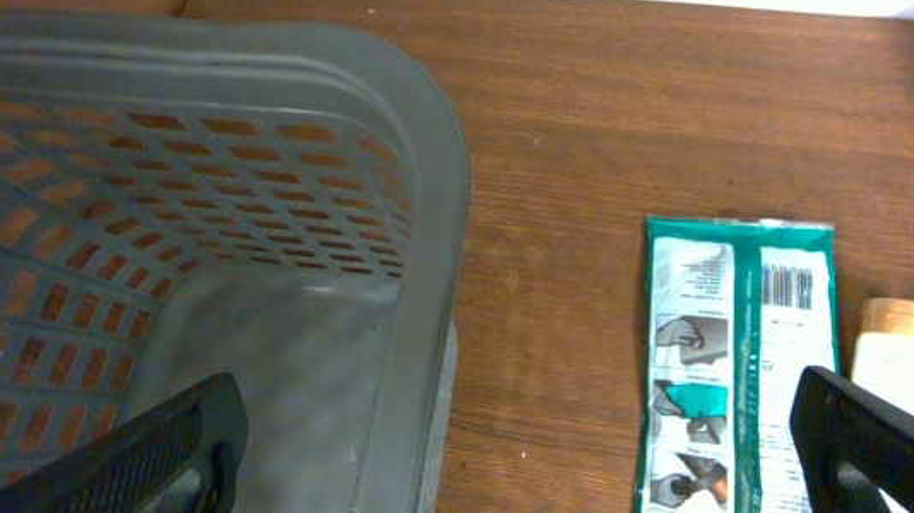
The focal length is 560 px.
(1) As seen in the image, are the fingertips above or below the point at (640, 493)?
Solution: The fingertips appear above the point at (640, 493) in the image.
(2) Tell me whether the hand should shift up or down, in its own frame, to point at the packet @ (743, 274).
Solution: Shift down.
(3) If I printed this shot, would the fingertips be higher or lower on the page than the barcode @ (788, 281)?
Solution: In the shot, the fingertips appear lower than the barcode @ (788, 281).
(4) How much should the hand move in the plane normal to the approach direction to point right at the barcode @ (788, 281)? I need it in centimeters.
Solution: Move 20 cm right and 16 cm down.
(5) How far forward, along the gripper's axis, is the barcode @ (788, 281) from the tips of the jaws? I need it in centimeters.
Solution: Approximately 28 cm.
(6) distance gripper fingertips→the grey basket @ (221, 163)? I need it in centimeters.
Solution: 24 cm, roughly.
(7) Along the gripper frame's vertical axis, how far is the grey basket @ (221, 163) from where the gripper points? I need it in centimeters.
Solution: Move 3 cm down.
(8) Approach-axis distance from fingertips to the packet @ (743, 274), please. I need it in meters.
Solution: 0.29 m in the pointing direction.
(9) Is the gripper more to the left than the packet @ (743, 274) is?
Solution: Yes
